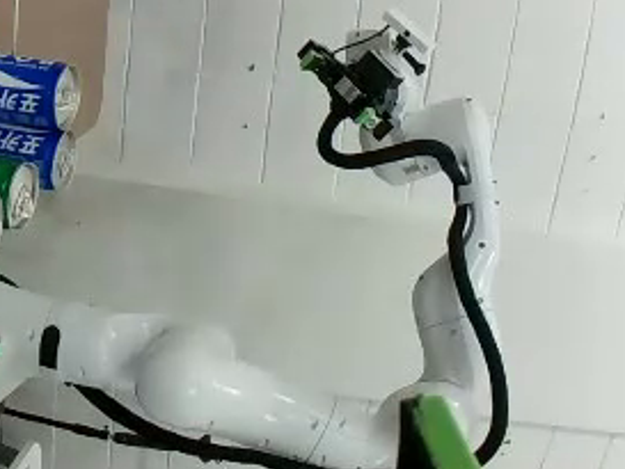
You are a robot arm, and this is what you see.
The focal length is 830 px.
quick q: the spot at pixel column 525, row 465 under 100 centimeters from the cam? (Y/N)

N

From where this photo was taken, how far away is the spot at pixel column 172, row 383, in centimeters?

100 centimeters

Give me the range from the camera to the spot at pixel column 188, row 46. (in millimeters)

2045 millimeters

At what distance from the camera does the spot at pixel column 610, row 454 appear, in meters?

2.32 meters

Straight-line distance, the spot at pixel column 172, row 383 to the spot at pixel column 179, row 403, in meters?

0.03 meters

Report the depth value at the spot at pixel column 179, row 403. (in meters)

1.00 meters

